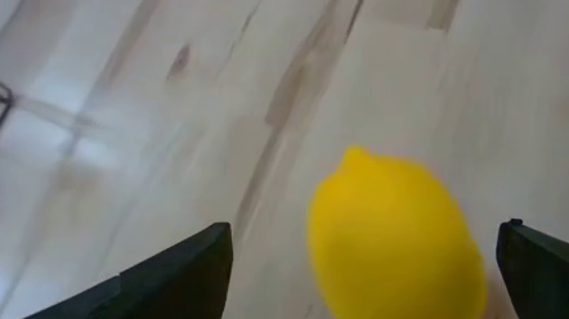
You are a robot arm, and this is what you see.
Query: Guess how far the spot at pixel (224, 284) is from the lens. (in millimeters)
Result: The distance between the lens and the spot at pixel (224, 284) is 100 millimeters.
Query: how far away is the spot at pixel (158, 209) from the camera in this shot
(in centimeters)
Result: The spot at pixel (158, 209) appears at a camera distance of 20 centimeters.
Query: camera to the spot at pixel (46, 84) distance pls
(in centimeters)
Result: From the lens, the spot at pixel (46, 84) is about 26 centimeters away.
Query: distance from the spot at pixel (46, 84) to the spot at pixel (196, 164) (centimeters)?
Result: Taking depth into account, the spot at pixel (46, 84) and the spot at pixel (196, 164) are 12 centimeters apart.
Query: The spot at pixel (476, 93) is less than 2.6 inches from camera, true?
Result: no
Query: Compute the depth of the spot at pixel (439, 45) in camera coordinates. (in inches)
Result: The camera sees the spot at pixel (439, 45) at a depth of 7 inches.
